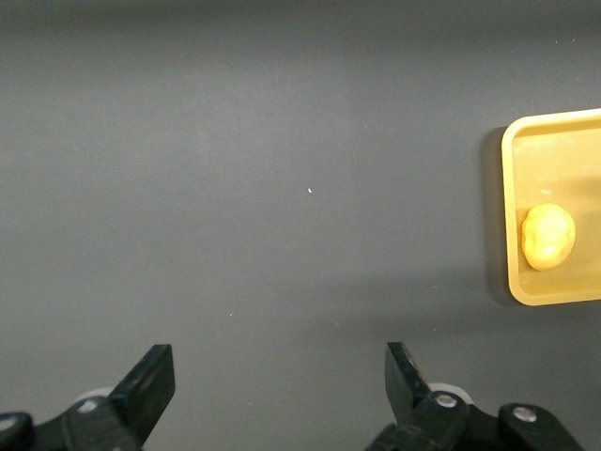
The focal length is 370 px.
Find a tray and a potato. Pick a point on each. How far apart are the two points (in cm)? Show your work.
Tray: pixel (545, 141), depth: about 51.6 cm
Potato: pixel (548, 237), depth: about 47.2 cm
Offset in the image plane: about 13.8 cm
Depth offset = 51.6 - 47.2 = 4.4 cm
Total distance = sqrt(offset in the image plane^2 + depth offset^2) = sqrt(13.8^2 + 4.4^2) = 14.5 cm
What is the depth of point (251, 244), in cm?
54.1
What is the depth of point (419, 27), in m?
0.508
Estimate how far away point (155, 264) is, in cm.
54.6
